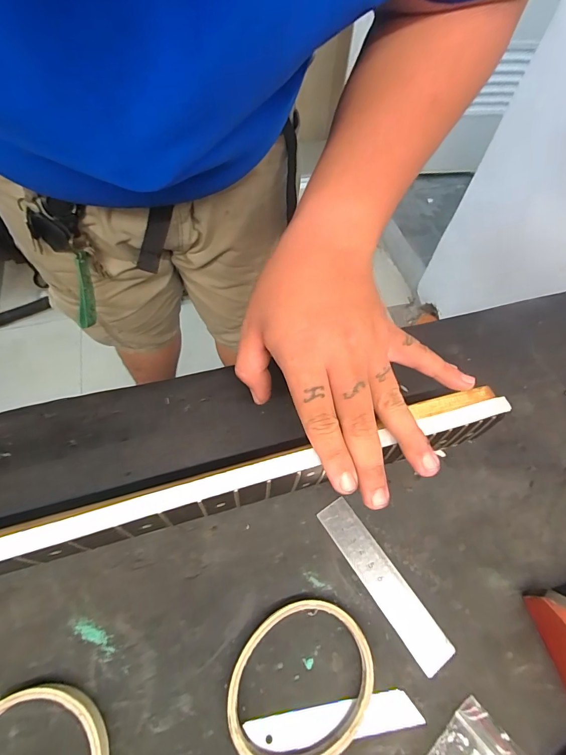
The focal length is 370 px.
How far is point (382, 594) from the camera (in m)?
0.26
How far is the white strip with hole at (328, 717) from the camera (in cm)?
22.5
